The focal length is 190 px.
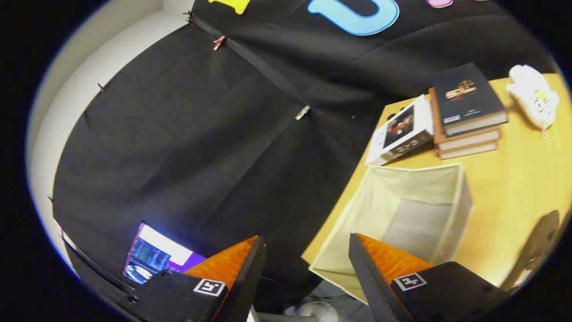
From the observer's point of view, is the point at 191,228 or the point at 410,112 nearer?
the point at 410,112

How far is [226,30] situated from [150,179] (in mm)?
988

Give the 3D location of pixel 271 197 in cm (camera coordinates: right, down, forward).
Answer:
(-7.4, 20.3, 90.1)

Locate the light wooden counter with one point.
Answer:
(514, 187)

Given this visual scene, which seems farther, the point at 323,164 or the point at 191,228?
the point at 323,164

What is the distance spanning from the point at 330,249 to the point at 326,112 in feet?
2.919

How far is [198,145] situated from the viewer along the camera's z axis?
812 mm

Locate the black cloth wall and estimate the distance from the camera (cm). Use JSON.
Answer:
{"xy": [208, 135], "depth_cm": 83.7}

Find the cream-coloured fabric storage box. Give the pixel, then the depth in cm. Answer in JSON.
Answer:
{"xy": [402, 216], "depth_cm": 35.7}

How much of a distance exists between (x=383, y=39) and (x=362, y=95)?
0.352 m

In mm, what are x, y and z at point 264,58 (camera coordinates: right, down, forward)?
(-131, -641, 896)

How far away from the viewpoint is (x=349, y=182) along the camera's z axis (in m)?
0.664

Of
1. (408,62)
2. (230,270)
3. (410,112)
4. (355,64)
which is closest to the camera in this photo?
(230,270)

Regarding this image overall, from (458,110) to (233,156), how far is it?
866 mm

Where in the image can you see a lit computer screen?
(156, 254)

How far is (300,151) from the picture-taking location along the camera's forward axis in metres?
0.990

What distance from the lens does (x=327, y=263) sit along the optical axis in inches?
12.07

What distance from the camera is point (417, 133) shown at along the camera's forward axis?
0.374 metres

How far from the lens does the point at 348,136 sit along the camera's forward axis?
103.6 centimetres

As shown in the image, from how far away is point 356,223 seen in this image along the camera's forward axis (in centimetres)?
33.5

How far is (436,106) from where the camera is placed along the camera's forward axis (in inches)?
15.10
